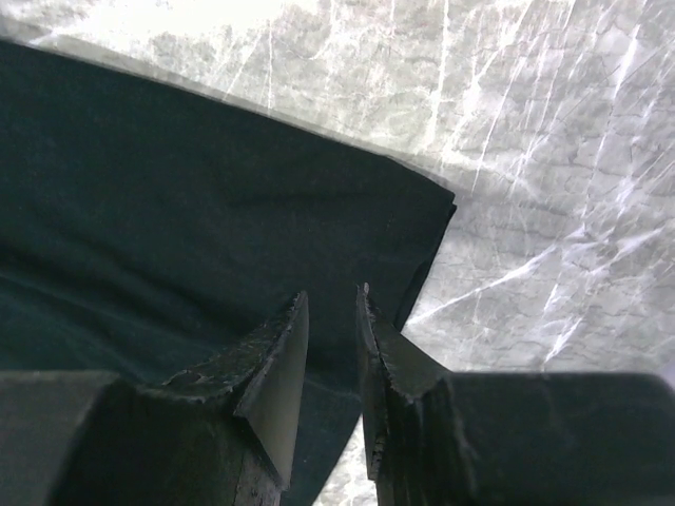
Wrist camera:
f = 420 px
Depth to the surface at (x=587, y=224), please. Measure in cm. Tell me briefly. Close to 19.5 centimeters.
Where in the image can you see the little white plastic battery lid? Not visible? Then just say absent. absent
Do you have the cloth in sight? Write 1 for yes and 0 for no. 1
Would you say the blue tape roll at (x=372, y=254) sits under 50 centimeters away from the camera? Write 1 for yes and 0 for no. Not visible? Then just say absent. absent
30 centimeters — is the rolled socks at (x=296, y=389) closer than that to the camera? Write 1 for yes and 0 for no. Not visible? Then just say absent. absent
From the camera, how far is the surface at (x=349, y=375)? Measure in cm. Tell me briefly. 25.0 centimeters.
